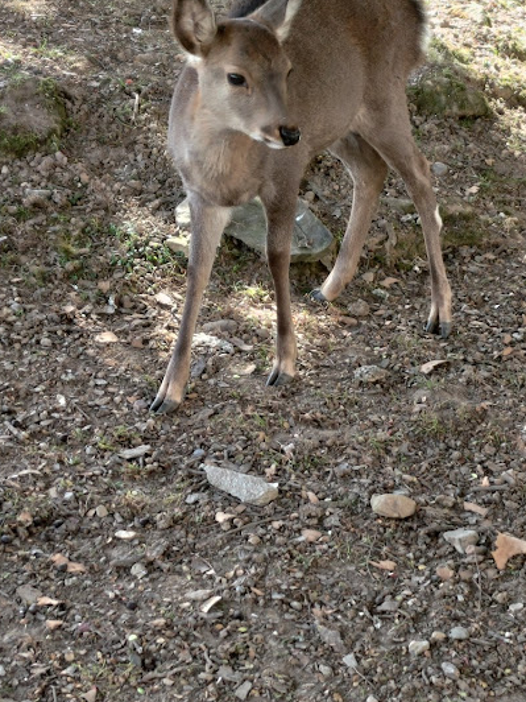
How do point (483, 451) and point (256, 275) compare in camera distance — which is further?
point (256, 275)

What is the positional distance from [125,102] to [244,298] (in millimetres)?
1580

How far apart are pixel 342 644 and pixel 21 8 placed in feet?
16.3

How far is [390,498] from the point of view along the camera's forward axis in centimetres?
444

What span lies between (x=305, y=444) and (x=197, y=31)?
1.81 meters

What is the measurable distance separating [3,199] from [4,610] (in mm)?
2682

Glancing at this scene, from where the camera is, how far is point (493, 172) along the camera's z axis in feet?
22.7

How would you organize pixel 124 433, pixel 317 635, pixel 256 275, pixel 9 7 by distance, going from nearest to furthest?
pixel 317 635
pixel 124 433
pixel 256 275
pixel 9 7

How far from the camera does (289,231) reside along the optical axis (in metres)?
5.24

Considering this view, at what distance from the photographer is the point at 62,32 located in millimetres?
7001

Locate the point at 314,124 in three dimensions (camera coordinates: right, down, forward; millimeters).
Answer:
(246, -1083, 5250)

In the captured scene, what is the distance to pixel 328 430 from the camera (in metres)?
4.95

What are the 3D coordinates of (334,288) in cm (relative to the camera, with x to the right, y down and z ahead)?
(39, -34, 594)

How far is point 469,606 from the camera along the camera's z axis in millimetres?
4024

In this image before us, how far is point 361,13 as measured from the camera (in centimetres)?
551

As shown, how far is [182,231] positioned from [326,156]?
1270mm

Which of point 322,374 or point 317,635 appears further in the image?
point 322,374

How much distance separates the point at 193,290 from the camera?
5.18m

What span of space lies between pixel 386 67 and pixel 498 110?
1971 mm

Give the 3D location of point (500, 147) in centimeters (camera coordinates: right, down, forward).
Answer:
(155, -133, 713)

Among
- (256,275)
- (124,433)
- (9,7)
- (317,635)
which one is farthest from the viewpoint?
(9,7)

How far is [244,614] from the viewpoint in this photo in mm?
3939
